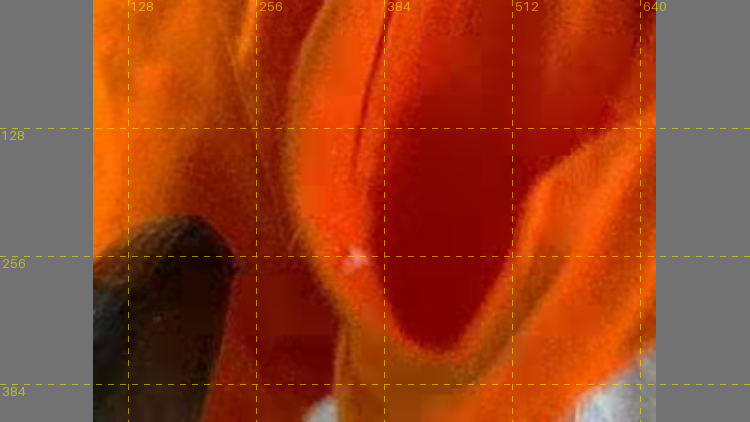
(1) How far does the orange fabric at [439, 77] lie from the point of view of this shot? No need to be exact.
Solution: Around 9 cm.
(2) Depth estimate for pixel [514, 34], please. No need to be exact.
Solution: Around 9 cm.
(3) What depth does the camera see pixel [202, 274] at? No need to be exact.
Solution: Around 8 cm.
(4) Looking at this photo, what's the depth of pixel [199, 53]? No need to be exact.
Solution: Around 10 cm.
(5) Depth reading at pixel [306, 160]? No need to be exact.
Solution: Around 9 cm.
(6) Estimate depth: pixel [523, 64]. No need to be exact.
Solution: Around 9 cm.
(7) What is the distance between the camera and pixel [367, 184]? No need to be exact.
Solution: Around 9 cm.
